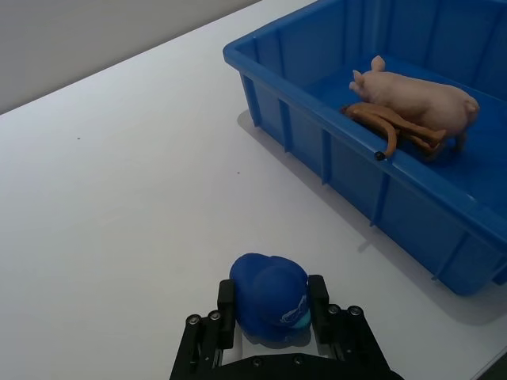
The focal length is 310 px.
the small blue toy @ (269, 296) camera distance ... 15.2 centimeters
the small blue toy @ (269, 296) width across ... 3.8 centimeters
